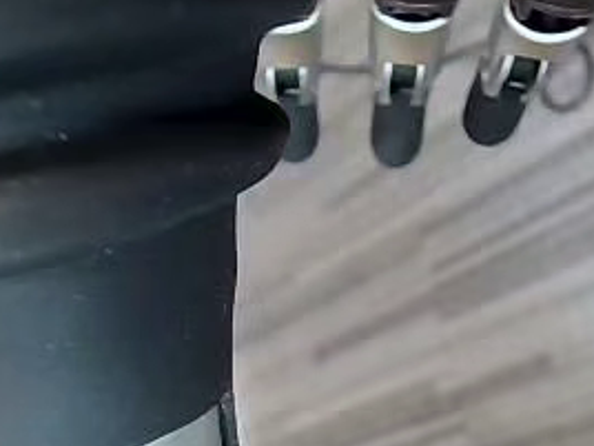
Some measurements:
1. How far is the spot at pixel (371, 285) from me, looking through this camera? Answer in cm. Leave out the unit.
89.6
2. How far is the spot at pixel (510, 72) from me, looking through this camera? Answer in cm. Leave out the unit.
16.8
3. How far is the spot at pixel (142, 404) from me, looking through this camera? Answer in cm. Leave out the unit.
6.0
